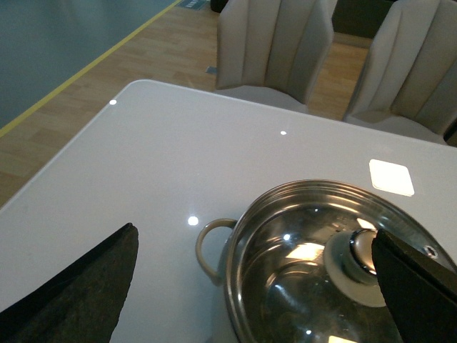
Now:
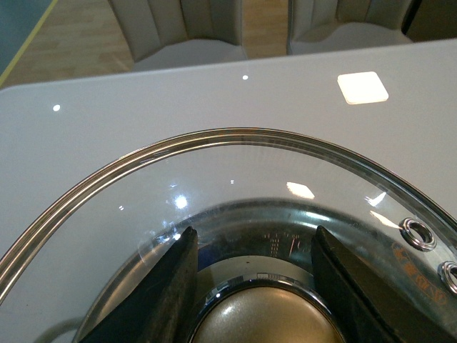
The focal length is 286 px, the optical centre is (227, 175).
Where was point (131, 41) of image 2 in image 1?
[221, 72]
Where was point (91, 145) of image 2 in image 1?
[200, 137]
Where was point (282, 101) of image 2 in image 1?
[344, 153]
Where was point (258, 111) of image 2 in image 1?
[325, 154]
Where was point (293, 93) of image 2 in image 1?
[353, 151]
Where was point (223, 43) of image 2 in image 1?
[291, 98]
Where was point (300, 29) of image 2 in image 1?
[358, 108]
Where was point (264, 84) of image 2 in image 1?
[333, 138]
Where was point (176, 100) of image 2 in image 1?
[266, 127]
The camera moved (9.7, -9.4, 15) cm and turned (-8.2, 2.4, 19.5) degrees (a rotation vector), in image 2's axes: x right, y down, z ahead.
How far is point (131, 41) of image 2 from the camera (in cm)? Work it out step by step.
Same point in image 1: (221, 72)
Lens distortion: small
With the camera's turn undone = (221, 72) rotated by (8.2, -2.4, -19.5) degrees = (165, 34)
Disparity in x = 165 - 131 = 34 px
Pixels from centre = 165 - 227 = -62 px
Depth = (focal length * move right - pixels from centre * move ahead) / disparity = (286 * 9.7 - (-62) * 15) / 34 = (2774.2 - (-930)) / 34 = 3704.2 / 34 = 108.9 cm
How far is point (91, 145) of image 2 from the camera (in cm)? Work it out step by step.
Same point in image 1: (200, 137)
Lens distortion: small
With the camera's turn undone = (200, 137) rotated by (8.2, -2.4, -19.5) degrees = (169, 109)
Disparity in x = 169 - 91 = 78 px
Pixels from centre = 169 - 227 = -58 px
Depth = (focal length * move right - pixels from centre * move ahead) / disparity = (286 * 9.7 - (-58) * 15) / 78 = (2774.2 - (-870)) / 78 = 3644.2 / 78 = 46.7 cm
